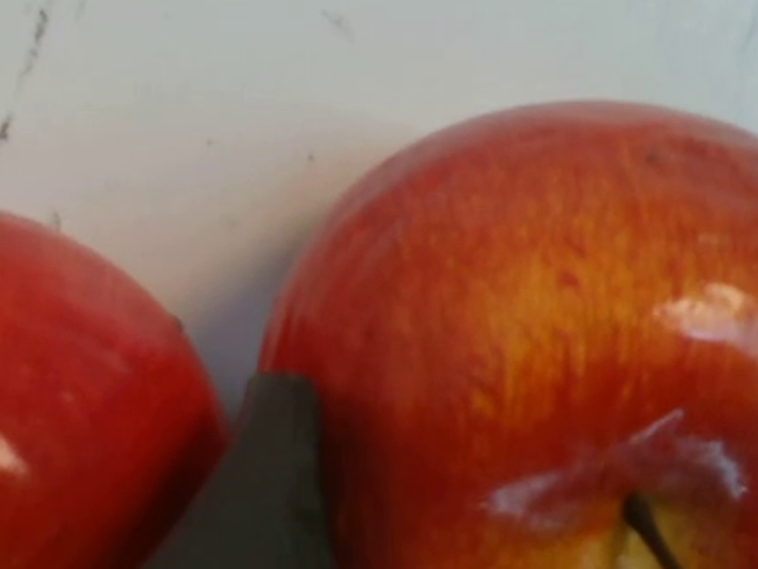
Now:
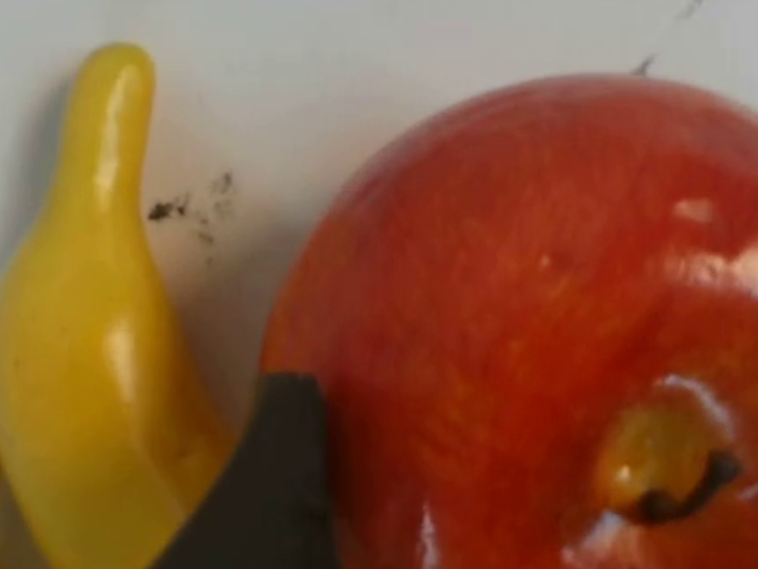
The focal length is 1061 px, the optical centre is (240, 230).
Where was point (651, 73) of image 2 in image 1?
[9, 134]
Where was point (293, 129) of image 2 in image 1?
out of view
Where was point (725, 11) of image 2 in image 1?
[63, 59]
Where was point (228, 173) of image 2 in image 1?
out of view
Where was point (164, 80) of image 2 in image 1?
out of view
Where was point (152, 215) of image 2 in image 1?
out of view
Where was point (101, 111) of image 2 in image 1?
out of view
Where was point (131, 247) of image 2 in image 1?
out of view
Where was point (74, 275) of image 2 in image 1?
out of view
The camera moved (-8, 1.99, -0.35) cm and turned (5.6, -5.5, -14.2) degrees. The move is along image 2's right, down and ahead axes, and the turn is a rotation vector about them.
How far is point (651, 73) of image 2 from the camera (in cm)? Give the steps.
Match in image 1: (9, 134)
Lens distortion: small
Corrected for the turn = (9, 134) rotated by (-5.6, 5.5, 14.2) degrees = (131, 198)
Parallax in x = 131 - 651 = -520 px
Pixels from centre = 131 - 240 = -109 px
Depth = (focal length * move right - pixels from centre * move ahead) / parallax = (1061 * (-8) - (-109) * (-0.35)) / (-520) = (-8488 - 38.15) / (-520) = -8526.15 / (-520) = 16.4 cm
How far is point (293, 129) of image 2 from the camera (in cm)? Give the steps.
Match in image 1: out of view, so can't triangulate
Estimated depth ≈ 17.6 cm
